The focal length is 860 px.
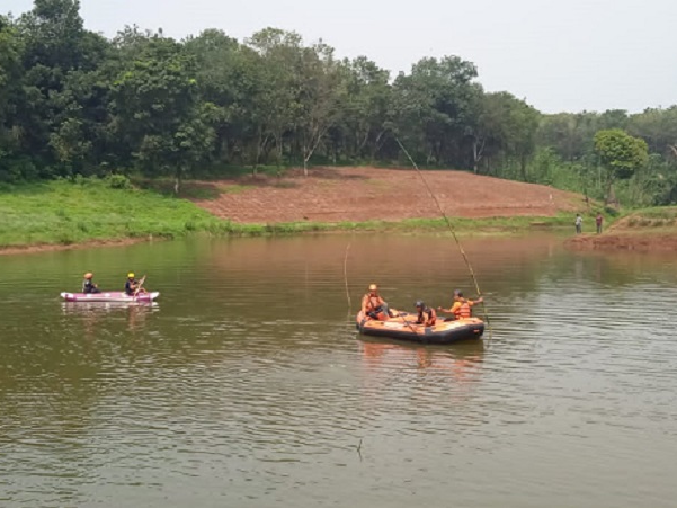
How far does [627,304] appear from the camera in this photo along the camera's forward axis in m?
35.1

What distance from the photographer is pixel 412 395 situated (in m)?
21.6

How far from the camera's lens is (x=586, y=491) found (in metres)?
15.4

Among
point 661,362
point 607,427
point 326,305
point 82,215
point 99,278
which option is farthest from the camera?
point 82,215

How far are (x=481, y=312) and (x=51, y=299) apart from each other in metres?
18.3

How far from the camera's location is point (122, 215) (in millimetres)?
70997

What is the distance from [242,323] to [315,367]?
7262 millimetres

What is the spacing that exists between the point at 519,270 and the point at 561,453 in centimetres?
2995

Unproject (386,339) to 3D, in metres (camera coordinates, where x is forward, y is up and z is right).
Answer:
(28.46, -2.83, 1.60)

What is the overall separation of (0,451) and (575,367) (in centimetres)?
1531

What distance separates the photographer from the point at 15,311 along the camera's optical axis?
33789 millimetres

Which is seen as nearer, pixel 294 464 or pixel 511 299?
pixel 294 464

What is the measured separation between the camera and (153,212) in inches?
2946

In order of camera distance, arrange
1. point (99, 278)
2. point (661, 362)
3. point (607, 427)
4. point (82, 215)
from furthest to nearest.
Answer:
1. point (82, 215)
2. point (99, 278)
3. point (661, 362)
4. point (607, 427)

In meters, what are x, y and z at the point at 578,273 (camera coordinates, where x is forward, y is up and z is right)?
(46.01, -1.02, 12.72)

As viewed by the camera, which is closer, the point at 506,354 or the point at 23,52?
the point at 506,354

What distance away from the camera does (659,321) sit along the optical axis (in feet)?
103

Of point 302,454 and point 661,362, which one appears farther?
point 661,362

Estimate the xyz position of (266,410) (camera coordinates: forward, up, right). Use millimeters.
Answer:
(20185, -3697, -1703)

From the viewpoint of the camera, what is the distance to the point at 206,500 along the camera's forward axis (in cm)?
1502

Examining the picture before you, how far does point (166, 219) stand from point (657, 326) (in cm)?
5056

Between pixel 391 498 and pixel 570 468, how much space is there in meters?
3.81

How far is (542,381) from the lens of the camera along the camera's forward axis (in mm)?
22859
